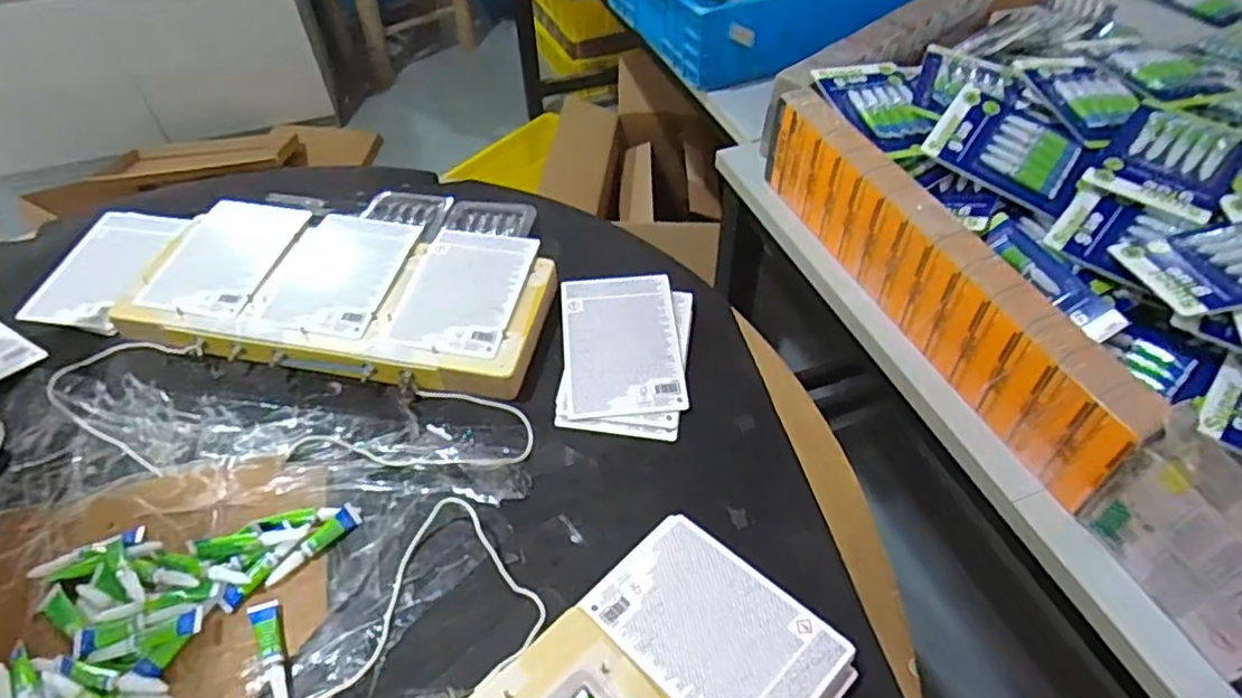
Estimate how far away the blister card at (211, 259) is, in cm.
75.8
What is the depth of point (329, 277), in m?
0.747
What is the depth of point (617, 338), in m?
0.709
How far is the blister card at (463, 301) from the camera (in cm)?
73.3
